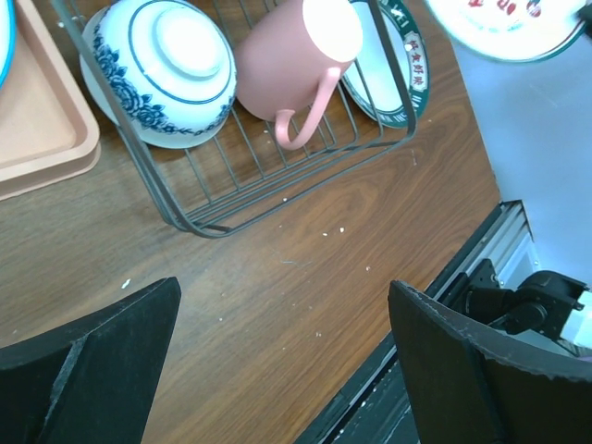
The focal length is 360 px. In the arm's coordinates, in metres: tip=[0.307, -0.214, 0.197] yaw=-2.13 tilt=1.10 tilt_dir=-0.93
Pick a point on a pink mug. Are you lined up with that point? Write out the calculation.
Pink mug: at (287, 65)
Spot straight below the gripper: (157, 278)
Offset right in the picture ≈ 0.062 m
Offset up in the picture ≈ 0.164 m
Picture right, in the arm's axes = (cos(yaw), sin(yaw)) = (cos(-2.13), sin(-2.13)) = (-0.531, -0.848)
Picture up, in the arm's axes = (-sin(yaw), cos(yaw)) = (0.848, -0.531)
Move = offset right * picture right + offset up * picture up = 0.062 * (-0.531, -0.848) + 0.164 * (0.848, -0.531) = (0.106, -0.140) m
Goal = tip + move = (0.307, -0.214) + (0.106, -0.140) = (0.413, -0.354) m
Distance to move = sqrt(0.106^2 + (-0.140)^2) = 0.176 m
Lined up (within 0.02 m)? 0.176 >= 0.02, so no
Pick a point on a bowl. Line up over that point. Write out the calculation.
Bowl: at (162, 69)
Spot straight below the gripper: (157, 278)
Offset right in the picture ≈ -0.025 m
Offset up in the picture ≈ 0.139 m
Picture right, in the arm's axes = (cos(yaw), sin(yaw)) = (cos(-2.13), sin(-2.13)) = (-0.531, -0.848)
Picture up, in the arm's axes = (-sin(yaw), cos(yaw)) = (0.848, -0.531)
Move = offset right * picture right + offset up * picture up = -0.025 * (-0.531, -0.848) + 0.139 * (0.848, -0.531) = (0.131, -0.053) m
Goal = tip + move = (0.307, -0.214) + (0.131, -0.053) = (0.438, -0.267) m
Distance to move = sqrt(0.131^2 + (-0.053)^2) = 0.141 m
Lined up already (within 0.02 m)? 0.141 >= 0.02, so no
